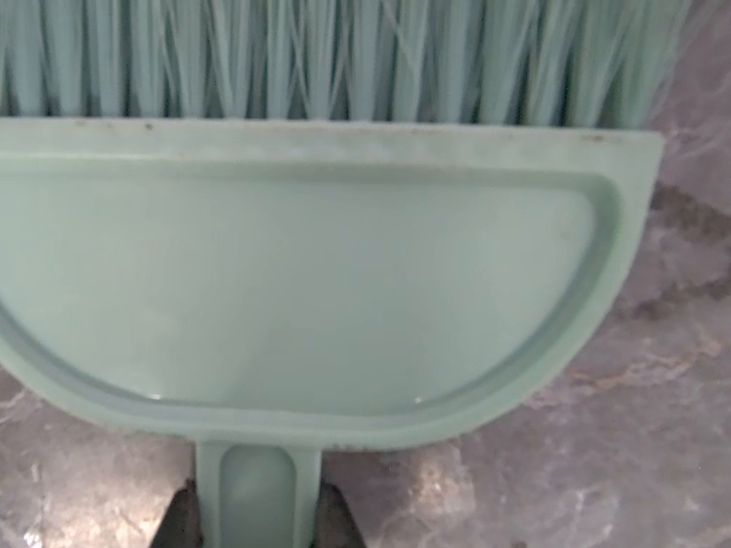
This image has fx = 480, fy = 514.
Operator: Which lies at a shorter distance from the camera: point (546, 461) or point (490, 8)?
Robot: Point (490, 8)
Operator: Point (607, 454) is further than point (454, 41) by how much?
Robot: Approximately 28 millimeters
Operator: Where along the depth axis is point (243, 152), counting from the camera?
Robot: Approximately 72 millimeters
